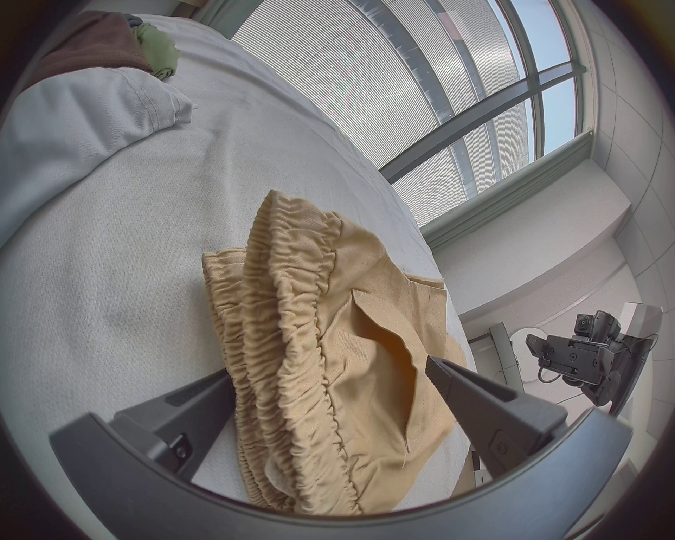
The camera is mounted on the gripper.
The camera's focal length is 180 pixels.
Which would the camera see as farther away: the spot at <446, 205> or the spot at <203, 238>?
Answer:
The spot at <446, 205>
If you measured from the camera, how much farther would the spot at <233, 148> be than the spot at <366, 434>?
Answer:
7.5 cm
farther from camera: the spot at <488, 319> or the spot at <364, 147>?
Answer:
The spot at <488, 319>
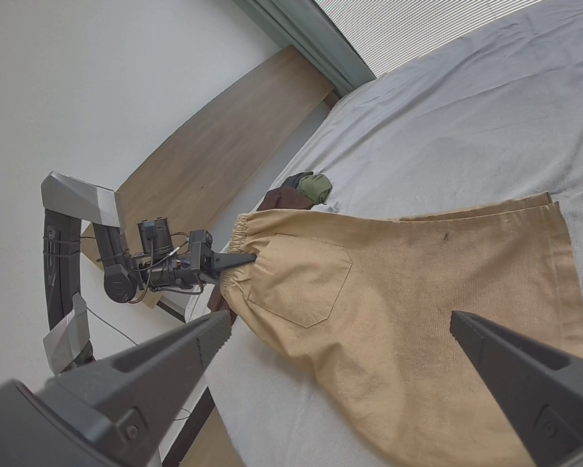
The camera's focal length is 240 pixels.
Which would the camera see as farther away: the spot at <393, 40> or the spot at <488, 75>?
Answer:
The spot at <393, 40>
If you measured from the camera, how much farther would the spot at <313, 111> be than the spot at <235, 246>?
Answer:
83.5 cm
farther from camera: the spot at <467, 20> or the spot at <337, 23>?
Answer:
The spot at <337, 23>
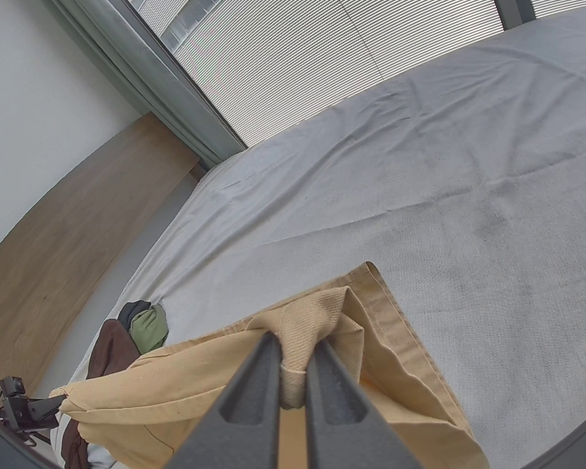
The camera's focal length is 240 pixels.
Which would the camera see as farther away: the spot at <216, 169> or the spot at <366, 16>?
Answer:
The spot at <216, 169>
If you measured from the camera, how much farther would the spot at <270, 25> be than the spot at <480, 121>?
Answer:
43.7 cm
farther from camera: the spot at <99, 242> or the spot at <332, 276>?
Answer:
The spot at <99, 242>
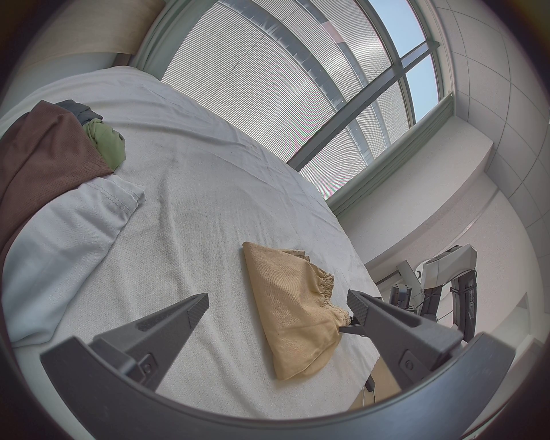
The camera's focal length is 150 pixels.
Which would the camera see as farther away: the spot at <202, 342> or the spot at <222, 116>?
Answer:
The spot at <222, 116>
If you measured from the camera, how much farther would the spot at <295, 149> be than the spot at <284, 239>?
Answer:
95.4 cm
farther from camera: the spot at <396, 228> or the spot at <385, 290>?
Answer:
The spot at <385, 290>
